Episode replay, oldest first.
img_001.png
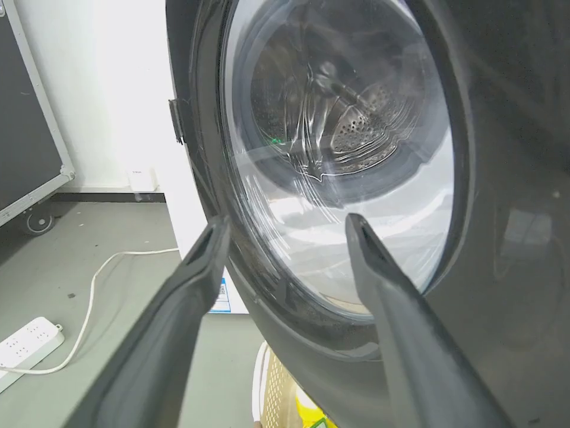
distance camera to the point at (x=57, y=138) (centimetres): 98.7
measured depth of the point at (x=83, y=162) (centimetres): 109.6
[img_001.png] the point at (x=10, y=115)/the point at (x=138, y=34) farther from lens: point at (x=10, y=115)
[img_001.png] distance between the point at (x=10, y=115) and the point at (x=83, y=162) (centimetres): 28.9
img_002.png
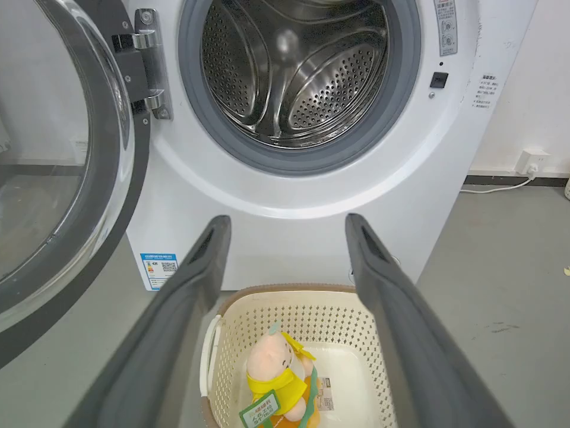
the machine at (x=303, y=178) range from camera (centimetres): 49.9
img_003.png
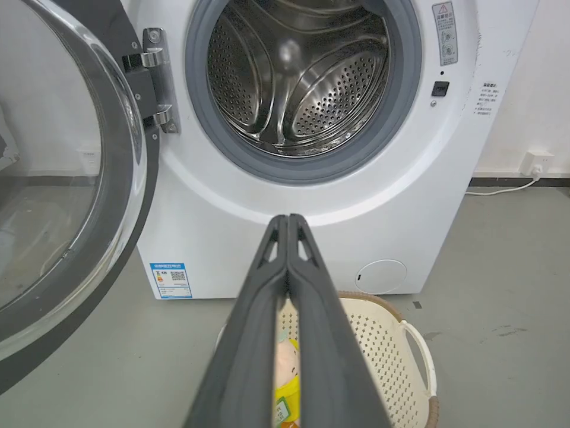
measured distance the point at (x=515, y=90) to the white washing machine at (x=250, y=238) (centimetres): 102.3
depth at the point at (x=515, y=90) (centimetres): 90.7
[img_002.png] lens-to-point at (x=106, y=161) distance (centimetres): 30.0
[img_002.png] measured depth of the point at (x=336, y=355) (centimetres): 55.6
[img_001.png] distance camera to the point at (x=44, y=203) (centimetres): 102.1
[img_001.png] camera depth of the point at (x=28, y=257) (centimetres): 92.2
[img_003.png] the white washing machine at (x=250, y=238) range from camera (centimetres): 54.6
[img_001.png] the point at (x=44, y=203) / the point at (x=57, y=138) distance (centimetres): 23.5
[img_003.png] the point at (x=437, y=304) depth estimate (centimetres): 67.8
